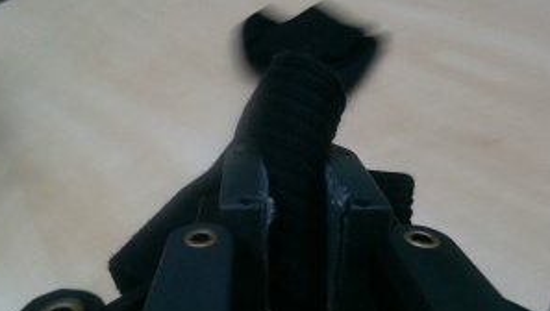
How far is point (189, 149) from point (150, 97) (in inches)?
2.55

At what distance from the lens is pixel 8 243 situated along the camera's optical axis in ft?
0.734

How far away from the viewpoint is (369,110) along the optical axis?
275 mm

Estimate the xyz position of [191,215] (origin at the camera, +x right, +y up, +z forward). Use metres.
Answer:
(-0.020, -0.014, 0.093)

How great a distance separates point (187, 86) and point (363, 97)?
129mm

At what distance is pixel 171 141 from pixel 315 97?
0.186 meters

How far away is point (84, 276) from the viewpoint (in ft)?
0.683

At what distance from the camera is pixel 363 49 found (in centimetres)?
29.2

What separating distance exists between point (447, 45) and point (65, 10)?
0.354 meters

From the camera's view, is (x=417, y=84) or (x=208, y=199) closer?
(x=208, y=199)

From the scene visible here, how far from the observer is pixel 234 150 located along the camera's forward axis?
0.100m

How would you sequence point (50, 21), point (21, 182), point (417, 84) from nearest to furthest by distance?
point (21, 182)
point (417, 84)
point (50, 21)

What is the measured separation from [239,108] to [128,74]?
0.103 m

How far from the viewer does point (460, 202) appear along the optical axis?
226 mm

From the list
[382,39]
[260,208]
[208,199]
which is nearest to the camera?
[260,208]

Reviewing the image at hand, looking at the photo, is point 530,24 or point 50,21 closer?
point 530,24

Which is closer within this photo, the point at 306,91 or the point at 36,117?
the point at 306,91

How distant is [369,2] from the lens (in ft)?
1.176

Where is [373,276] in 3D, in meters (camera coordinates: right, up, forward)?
(0.018, -0.023, 0.077)

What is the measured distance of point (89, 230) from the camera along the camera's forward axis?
22.6cm

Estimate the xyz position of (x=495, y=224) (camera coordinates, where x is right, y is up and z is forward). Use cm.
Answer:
(11.4, -3.6, 21.7)

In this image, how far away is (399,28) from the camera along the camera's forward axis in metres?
0.331

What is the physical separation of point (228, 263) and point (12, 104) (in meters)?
0.318
